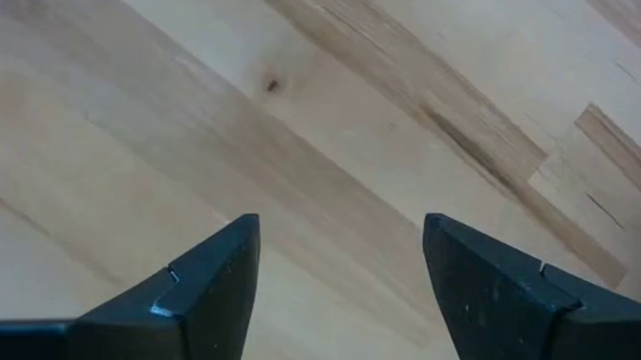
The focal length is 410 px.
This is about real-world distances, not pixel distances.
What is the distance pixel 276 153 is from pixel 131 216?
6.3 centimetres

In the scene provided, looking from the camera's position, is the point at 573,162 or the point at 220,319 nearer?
the point at 220,319

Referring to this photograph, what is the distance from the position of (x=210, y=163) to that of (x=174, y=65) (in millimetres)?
39

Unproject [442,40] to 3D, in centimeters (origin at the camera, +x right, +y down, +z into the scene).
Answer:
(4.8, -5.5, 16.1)

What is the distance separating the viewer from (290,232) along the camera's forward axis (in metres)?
0.169

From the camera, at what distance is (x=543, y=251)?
0.185 m

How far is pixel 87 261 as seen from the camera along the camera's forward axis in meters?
0.161

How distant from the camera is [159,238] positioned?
163 millimetres

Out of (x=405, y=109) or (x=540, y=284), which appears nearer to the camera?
(x=540, y=284)

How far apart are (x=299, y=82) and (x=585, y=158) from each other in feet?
0.423

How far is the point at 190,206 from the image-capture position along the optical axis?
0.162 metres

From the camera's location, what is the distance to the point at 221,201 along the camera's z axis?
0.163 metres

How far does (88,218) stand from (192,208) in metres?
0.040

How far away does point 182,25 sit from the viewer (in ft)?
0.488

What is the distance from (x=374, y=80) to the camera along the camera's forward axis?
16.1 centimetres

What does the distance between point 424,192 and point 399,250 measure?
0.089 ft

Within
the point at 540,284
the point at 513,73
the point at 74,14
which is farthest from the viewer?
the point at 513,73

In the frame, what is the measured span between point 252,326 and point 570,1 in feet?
0.617

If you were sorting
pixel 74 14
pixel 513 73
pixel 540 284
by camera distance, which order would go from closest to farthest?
pixel 540 284, pixel 74 14, pixel 513 73

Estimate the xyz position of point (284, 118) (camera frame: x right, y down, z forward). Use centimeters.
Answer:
(-1.4, -2.4, 16.0)

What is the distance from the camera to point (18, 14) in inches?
5.56

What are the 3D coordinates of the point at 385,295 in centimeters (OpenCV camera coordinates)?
(2.8, 5.0, 18.0)

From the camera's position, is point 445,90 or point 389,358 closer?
point 445,90
